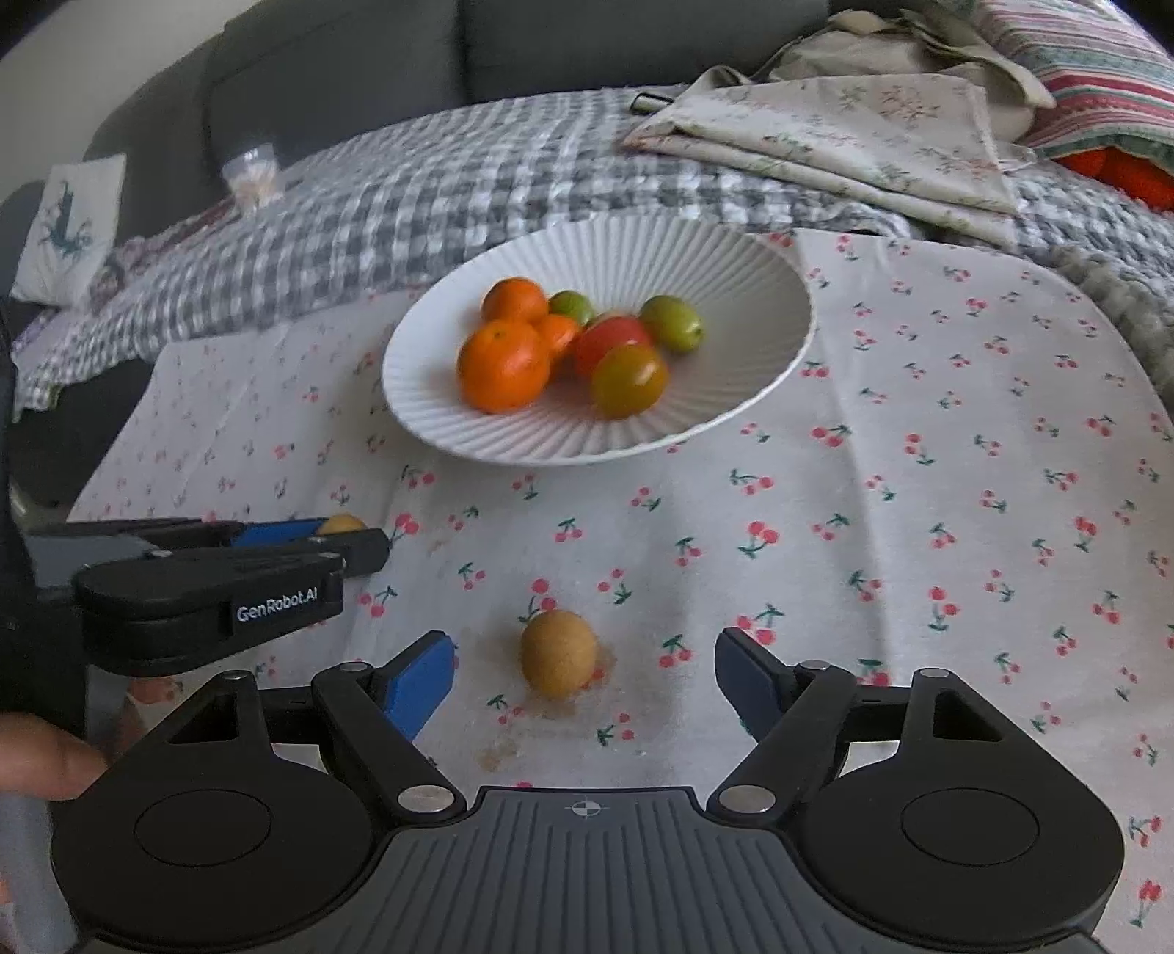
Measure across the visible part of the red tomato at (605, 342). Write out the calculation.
Real span: about 3.7 cm
Endpoints: (573, 361), (641, 323)
Apparent span = sqrt((641 - 573)^2 + (361 - 323)^2) = 78 px
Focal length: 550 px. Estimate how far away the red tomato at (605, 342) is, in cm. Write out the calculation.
Distance from the camera = focal length * real span / apparent span = 550 * 3.7 / 78 = 26.1 cm
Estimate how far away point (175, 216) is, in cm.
81.1
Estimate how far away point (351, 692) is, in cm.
8.1
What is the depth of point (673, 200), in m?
0.34
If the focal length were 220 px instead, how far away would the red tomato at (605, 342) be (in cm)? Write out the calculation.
Distance from the camera = focal length * real span / apparent span = 220 * 3.7 / 78 = 10.4 cm
